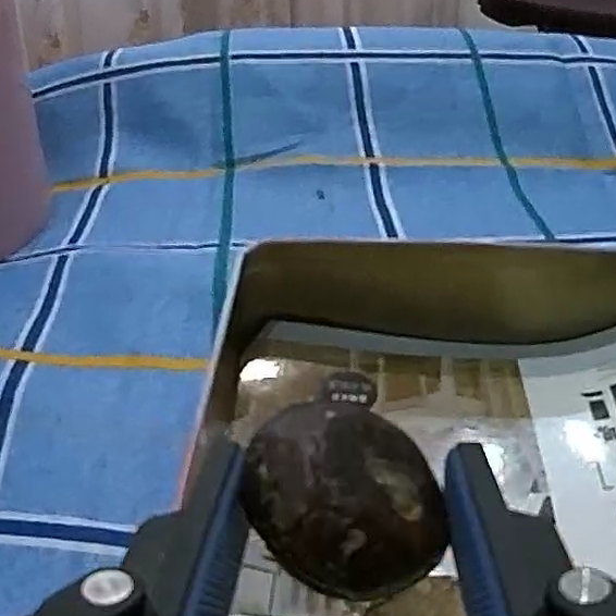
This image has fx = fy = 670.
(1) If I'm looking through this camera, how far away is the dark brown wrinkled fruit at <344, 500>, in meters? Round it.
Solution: 0.10 m.
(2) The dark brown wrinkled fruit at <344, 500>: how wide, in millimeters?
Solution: Probably around 30 mm.
